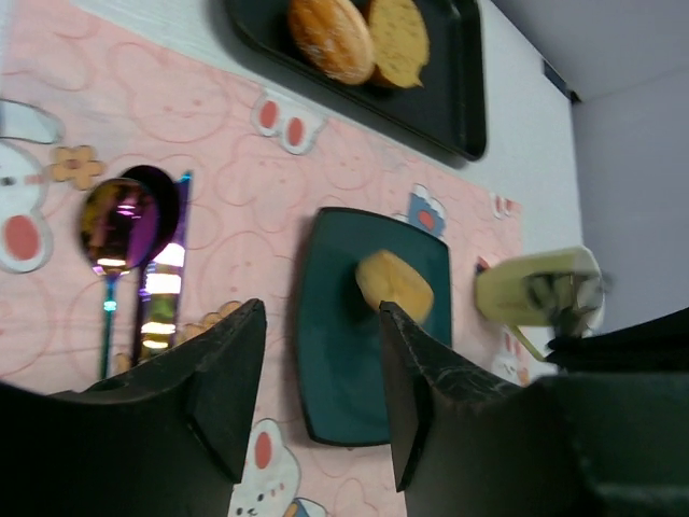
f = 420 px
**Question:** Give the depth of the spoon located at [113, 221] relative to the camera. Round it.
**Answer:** roughly 22 centimeters

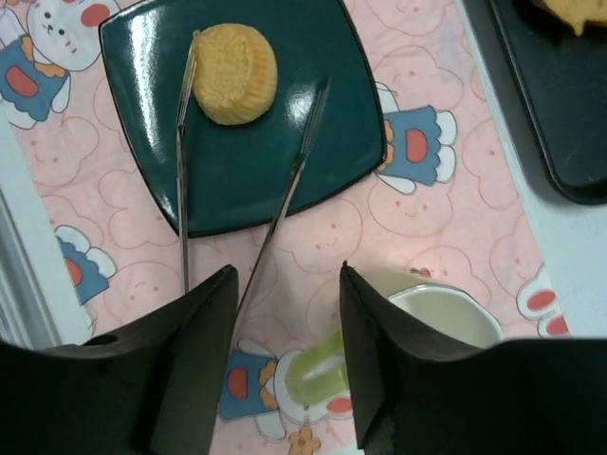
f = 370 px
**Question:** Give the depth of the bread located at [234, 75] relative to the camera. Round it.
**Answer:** roughly 24 centimeters

